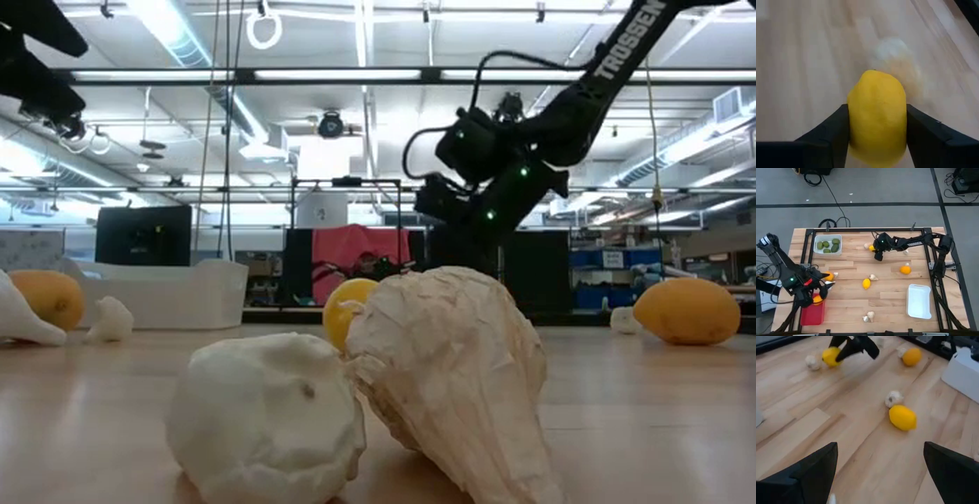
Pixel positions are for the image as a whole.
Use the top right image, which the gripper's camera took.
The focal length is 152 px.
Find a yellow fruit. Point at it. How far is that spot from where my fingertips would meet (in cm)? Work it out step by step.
Where the fingertips would meet: at (877, 110), depth ≈ 10.9 cm
Yellow fruit: at (876, 116), depth ≈ 8.6 cm
Ahead = object depth - fingertip depth = 8.6 - 10.9 = -2.3 cm
Right of the fingertips ≈ -0.3 cm
Down from the fingertips ≈ -0.1 cm
Straight-line distance = √(ahead² + right² + down²) = √((-2.3)² + (-0.3)² + (-0.1)²) = 2.3 cm
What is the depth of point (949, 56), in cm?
17.9
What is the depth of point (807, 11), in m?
0.186
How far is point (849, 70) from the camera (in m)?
0.159
